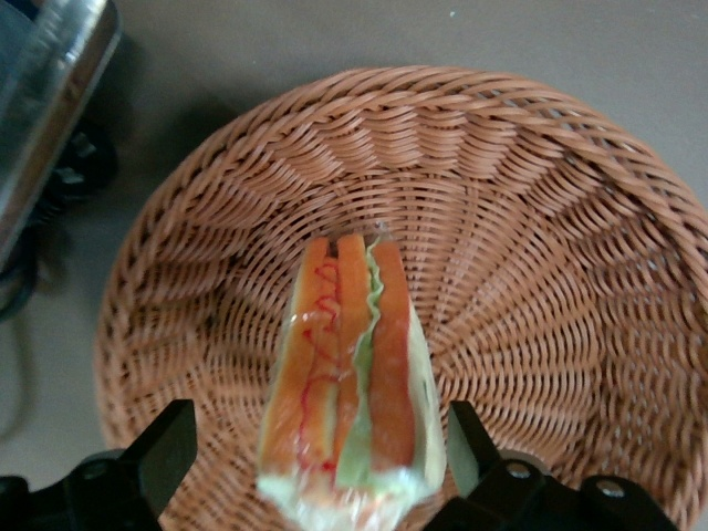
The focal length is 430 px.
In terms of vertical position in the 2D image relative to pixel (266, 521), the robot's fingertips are further up.
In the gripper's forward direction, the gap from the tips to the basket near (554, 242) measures 6.5 cm.
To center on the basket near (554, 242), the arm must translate right.
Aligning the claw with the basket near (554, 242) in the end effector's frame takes 11.4 cm to the right and 5.7 cm up.
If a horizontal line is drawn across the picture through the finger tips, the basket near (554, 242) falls above it.
